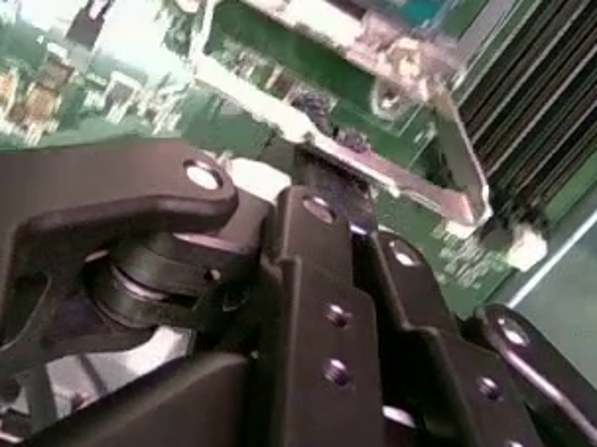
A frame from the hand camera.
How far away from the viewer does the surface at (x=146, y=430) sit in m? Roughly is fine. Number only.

0.07

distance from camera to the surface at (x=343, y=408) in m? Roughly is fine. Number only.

0.08

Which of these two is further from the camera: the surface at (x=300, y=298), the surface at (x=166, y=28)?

surface at (x=166, y=28)

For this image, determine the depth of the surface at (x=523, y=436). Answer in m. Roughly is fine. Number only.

0.09

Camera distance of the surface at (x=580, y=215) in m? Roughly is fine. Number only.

0.22

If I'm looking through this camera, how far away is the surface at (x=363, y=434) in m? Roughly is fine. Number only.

0.08

